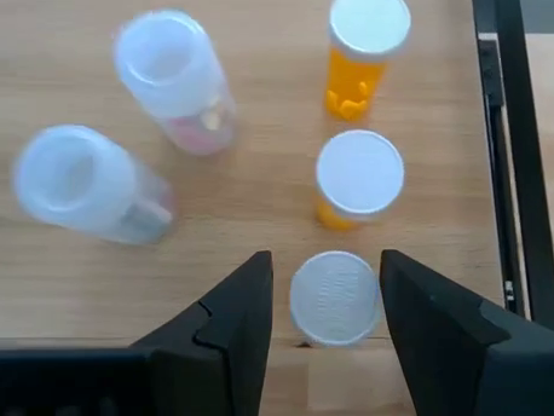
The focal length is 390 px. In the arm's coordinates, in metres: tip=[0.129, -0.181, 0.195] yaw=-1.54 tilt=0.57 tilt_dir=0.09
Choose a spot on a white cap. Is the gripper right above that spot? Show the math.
White cap: pixel (334, 288)
Spot straight below the gripper: (333, 266)
Error right in the picture ≈ 0.000 m
Error up in the picture ≈ -0.006 m
Picture right, in the arm's axes = (cos(yaw), sin(yaw)) = (cos(-1.54), sin(-1.54)) = (0.031, -1.000)
Picture up, in the arm's axes = (-sin(yaw), cos(yaw)) = (1.000, 0.031)
Move = error right * picture right + error up * picture up = 0.000 * (0.031, -1.000) + (-0.006) * (1.000, 0.031) = (-0.006, 0.000) m
New position = tip + move = (0.129, -0.181) + (-0.006, 0.000) = (0.123, -0.181) m
Length of the move = sqrt((-0.006)^2 + 0.000^2) = 0.006 m
Lined up (within 0.02 m)? 0.006 < 0.02, so yes
